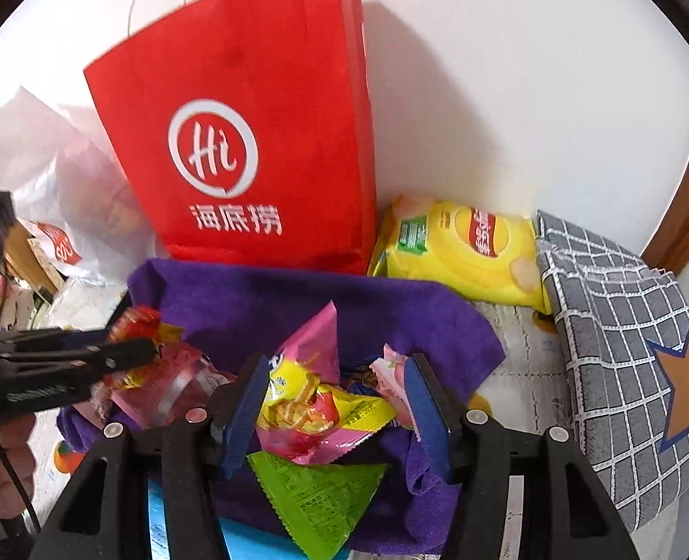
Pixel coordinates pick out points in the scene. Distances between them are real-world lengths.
Input: Measure the straight-line distance from point (452,200) to point (375,437). Don't use digits.
Output: Twenty-five centimetres.
Input: Along the viewing direction, how far away is point (287,228)? Don't use digits.
Output: Twenty-three centimetres.
Input: Range to point (139,396)? Don't use digits.
Output: Sixteen centimetres.
Input: How far into the scene is point (452,200), counting from the camera? Don't use digits.
Output: Thirty-one centimetres.
Input: Work out how far point (393,137) is from the camera's viewpoint. Don't use digits.
Output: Twenty-six centimetres.
